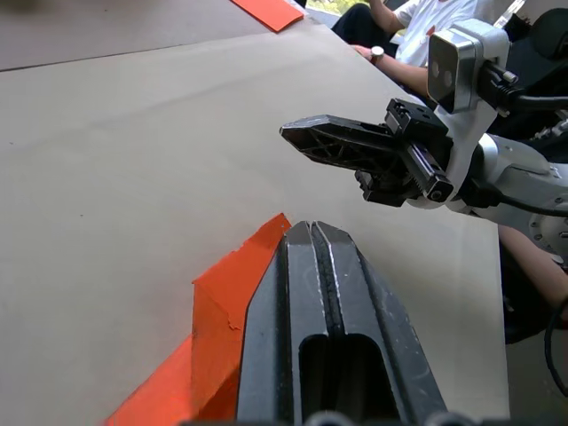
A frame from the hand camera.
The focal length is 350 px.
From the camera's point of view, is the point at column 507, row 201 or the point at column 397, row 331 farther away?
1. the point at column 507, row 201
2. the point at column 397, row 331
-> 1. the point at column 507, row 201
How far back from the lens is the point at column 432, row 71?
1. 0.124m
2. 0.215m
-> 2. 0.215m
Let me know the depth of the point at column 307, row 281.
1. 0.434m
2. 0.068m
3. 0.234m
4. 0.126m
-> 2. 0.068m
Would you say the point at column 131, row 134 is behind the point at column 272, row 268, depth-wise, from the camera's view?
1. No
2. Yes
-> 2. Yes
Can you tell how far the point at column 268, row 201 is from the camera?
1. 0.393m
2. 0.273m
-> 2. 0.273m
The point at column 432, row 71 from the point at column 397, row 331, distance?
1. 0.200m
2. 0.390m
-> 1. 0.200m
